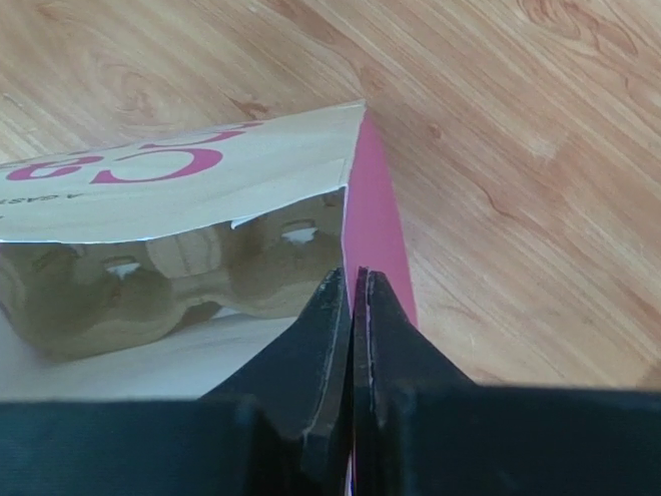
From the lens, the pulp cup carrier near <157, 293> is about 0.35 m away.
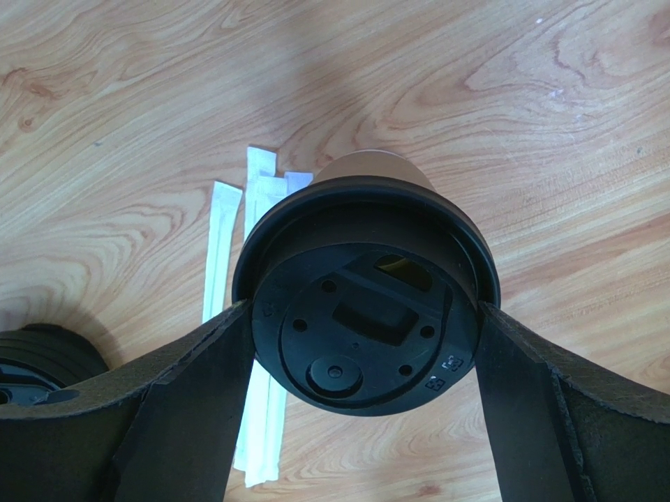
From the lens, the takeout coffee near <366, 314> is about 0.14 m away.
